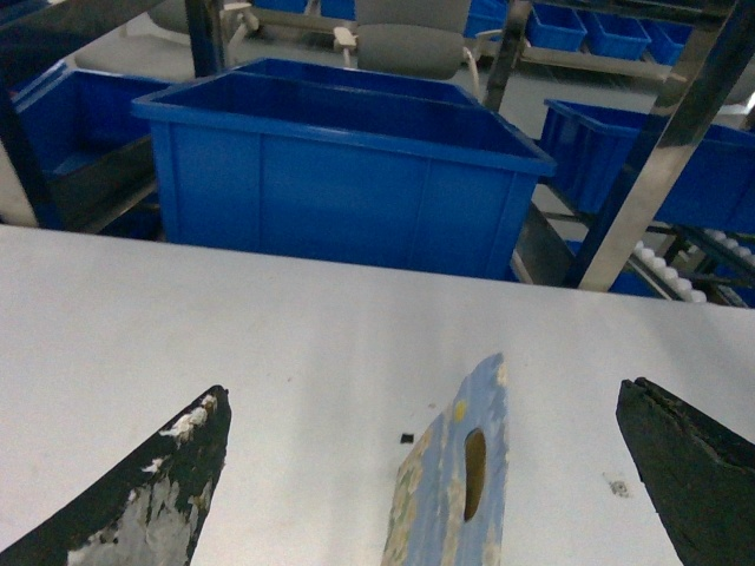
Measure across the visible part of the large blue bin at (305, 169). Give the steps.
True size ~ 43.8 cm
Edge pixels: (155, 151), (530, 196)
Apparent size = sqrt((530 - 155)**2 + (196 - 151)**2) = 378 px
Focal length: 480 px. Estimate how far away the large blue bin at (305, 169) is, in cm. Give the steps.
Depth = focal length * true size / apparent size = 480 * 43.8 / 378 = 55.6 cm
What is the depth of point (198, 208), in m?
0.572
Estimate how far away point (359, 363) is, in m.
0.429
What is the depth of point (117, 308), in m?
0.445
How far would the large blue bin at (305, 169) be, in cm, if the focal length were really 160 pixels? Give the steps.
Depth = focal length * true size / apparent size = 160 * 43.8 / 378 = 18.5 cm
